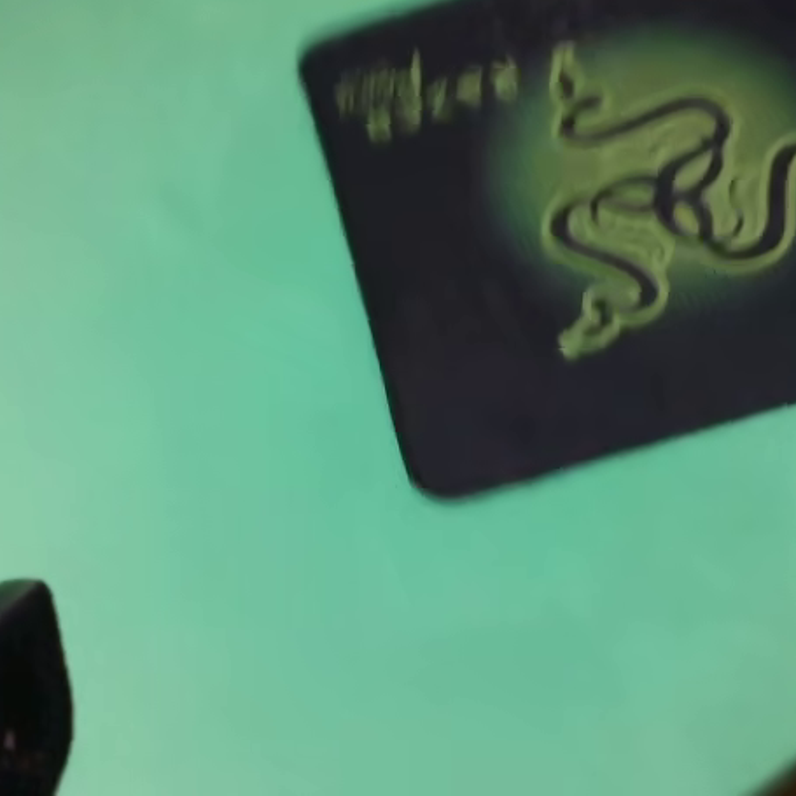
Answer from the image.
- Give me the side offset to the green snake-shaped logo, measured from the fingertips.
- Right: 63 mm.
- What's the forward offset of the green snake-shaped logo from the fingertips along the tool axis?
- ~325 mm.
